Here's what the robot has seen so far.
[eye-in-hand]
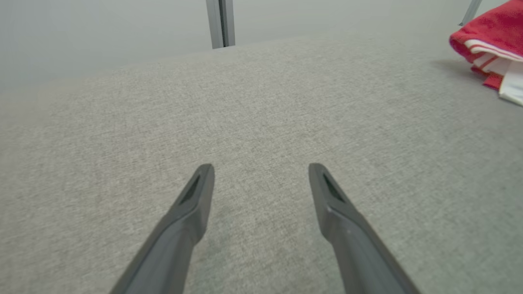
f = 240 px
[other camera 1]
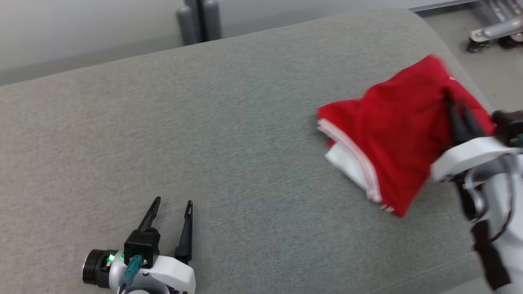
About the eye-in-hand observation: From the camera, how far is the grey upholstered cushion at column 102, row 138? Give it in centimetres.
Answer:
~16 cm
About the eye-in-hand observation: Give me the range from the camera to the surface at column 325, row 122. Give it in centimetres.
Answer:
~17 cm
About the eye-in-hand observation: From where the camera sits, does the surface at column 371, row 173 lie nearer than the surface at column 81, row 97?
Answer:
yes
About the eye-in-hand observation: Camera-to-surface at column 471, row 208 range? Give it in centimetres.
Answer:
~13 cm
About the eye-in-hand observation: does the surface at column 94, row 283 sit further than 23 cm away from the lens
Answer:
no
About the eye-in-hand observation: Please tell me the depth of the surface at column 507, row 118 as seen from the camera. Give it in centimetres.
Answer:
~20 cm
